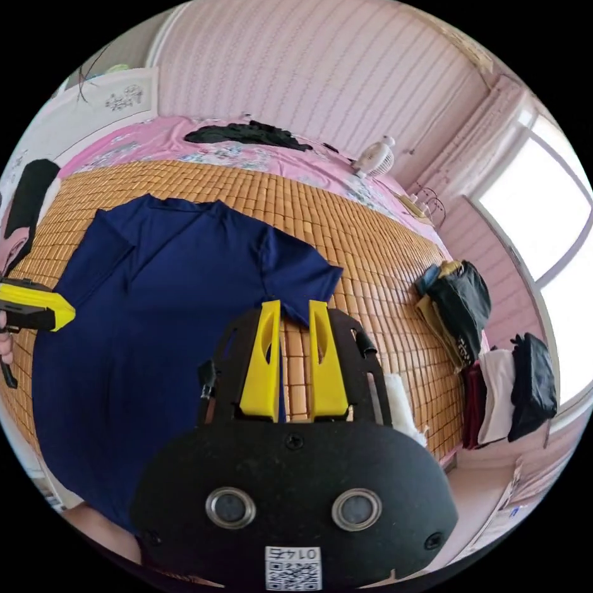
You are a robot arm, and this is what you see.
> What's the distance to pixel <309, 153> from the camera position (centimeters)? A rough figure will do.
It's roughly 87 cm from the lens.
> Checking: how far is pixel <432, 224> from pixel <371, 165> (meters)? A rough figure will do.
I'd say 0.68 m.
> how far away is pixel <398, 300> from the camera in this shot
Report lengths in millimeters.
Maybe 434 mm.
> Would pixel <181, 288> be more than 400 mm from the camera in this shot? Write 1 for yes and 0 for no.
0
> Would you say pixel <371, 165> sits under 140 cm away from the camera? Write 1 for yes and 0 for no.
1
